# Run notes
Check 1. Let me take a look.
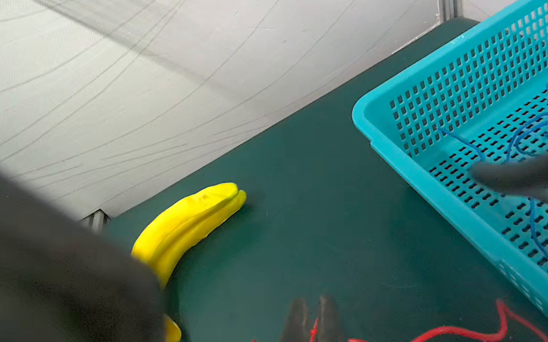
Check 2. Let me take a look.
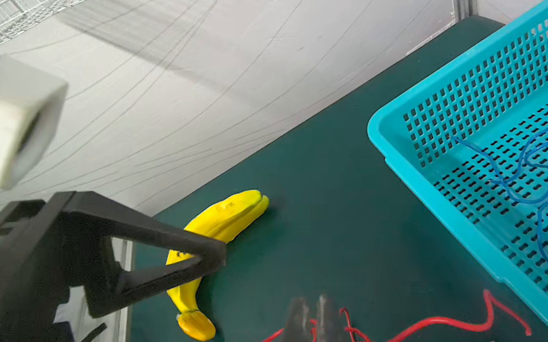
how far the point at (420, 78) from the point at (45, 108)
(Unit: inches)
21.0 in.
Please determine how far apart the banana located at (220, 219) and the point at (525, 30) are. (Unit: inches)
17.2 in.
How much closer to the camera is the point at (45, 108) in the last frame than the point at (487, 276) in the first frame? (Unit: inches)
6.3 in.
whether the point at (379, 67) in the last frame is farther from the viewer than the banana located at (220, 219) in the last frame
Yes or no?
Yes.
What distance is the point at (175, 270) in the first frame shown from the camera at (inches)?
17.4 in.
